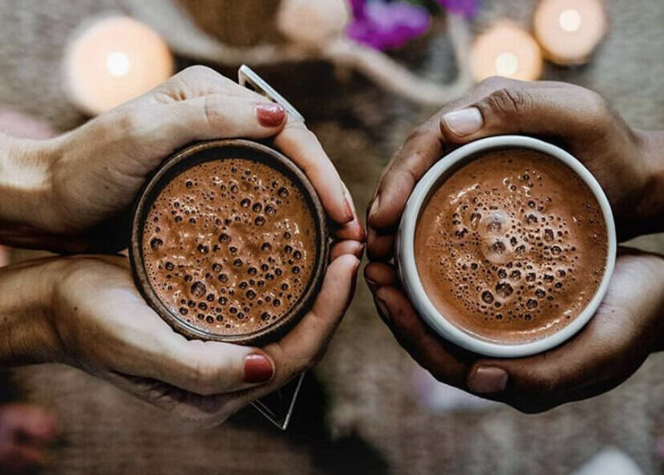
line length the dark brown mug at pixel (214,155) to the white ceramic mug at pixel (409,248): 9 cm.
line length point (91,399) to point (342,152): 21 cm.
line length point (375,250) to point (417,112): 16 cm.
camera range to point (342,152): 65 cm.
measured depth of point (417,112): 66 cm.
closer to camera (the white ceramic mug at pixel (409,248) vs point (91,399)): The white ceramic mug at pixel (409,248).
